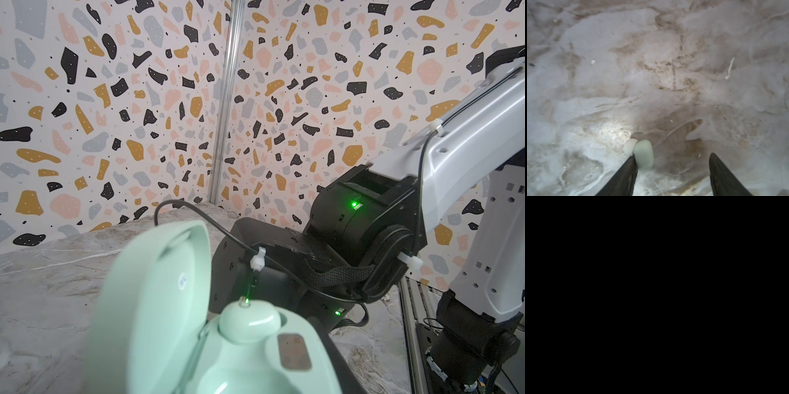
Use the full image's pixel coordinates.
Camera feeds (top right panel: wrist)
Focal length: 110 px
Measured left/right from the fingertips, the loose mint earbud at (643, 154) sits 2.4 cm left.
